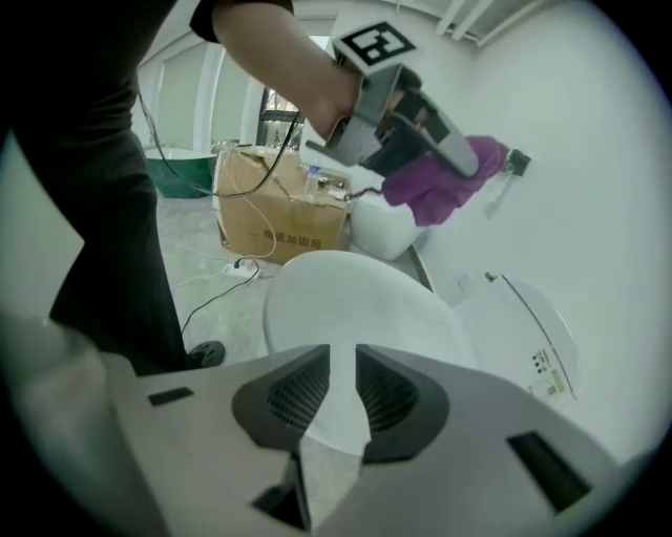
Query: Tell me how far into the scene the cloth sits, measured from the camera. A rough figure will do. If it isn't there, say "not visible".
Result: 15 centimeters
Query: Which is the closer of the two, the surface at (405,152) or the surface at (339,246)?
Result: the surface at (405,152)
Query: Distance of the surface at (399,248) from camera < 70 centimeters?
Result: no
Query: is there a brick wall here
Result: no
